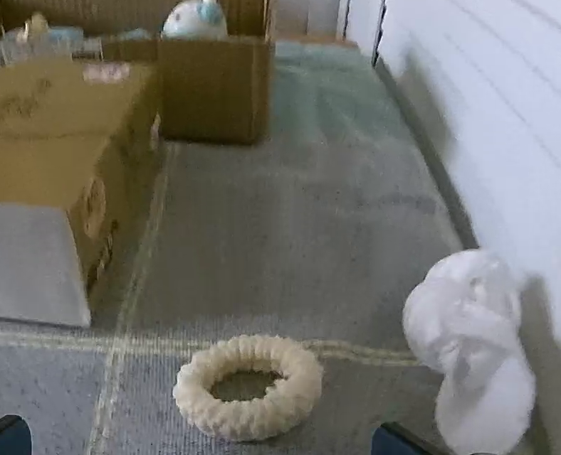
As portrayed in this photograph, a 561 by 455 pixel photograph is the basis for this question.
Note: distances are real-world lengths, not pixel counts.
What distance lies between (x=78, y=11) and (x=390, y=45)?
10.93 inches

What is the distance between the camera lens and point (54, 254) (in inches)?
6.56

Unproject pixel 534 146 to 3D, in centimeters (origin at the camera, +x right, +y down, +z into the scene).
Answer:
(11.6, -3.9, 22.1)

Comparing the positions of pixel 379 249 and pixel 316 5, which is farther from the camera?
pixel 316 5

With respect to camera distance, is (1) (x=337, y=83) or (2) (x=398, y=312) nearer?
(2) (x=398, y=312)

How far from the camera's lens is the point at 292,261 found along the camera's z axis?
0.743 ft

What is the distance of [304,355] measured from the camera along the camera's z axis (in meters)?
0.170

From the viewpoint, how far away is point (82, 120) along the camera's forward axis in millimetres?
199

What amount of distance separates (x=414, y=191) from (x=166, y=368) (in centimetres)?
16.5

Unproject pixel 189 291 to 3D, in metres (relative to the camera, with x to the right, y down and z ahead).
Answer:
(-0.036, 0.026, 0.210)

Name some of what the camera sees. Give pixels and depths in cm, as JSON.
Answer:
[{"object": "closed tan tissue box", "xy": [23, 198], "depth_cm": 15.8}, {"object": "blue-and-white plush", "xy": [195, 19], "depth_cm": 33.8}, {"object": "open cardboard box", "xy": [215, 99], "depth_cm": 28.4}, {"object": "cream scrunchie", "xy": [248, 387], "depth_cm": 17.2}]

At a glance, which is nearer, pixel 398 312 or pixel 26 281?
pixel 26 281

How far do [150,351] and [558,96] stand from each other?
19.6 centimetres

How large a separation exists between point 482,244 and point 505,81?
3.41 inches

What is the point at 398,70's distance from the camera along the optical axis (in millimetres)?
447

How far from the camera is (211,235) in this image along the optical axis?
0.237 meters

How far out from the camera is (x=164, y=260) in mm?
223

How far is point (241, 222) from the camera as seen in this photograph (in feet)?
0.804
